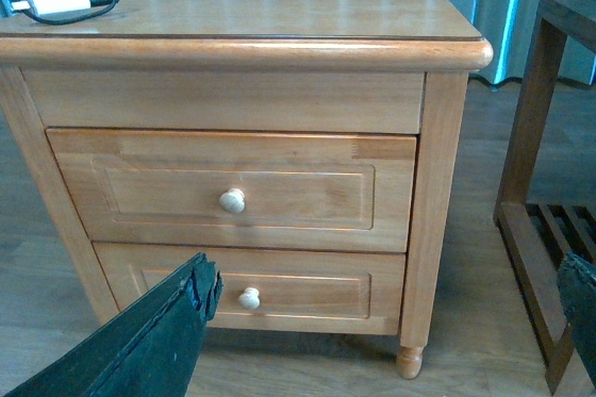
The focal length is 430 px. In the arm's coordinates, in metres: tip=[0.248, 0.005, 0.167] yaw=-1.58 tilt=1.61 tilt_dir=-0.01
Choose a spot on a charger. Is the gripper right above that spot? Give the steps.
Charger: at (63, 0)
Spot straight below the gripper: below the picture
Gap right in the picture ≈ -0.268 m
Gap up in the picture ≈ 0.337 m
Picture right, in the arm's axes = (cos(yaw), sin(yaw)) = (cos(-1.58), sin(-1.58)) = (-0.009, -1.000)
Picture up, in the arm's axes = (-sin(yaw), cos(yaw)) = (1.000, -0.009)
Move = gap right × picture right + gap up × picture up = -0.268 × (-0.009, -1.000) + 0.337 × (1.000, -0.009) = (0.339, 0.265) m
Target = tip + move = (0.248, 0.005) + (0.339, 0.265) = (0.587, 0.270) m
Length of the move = √(0.339² + 0.265²) = 0.430 m
Lined up (within 0.02 m)? 0.430 ≥ 0.02, so no
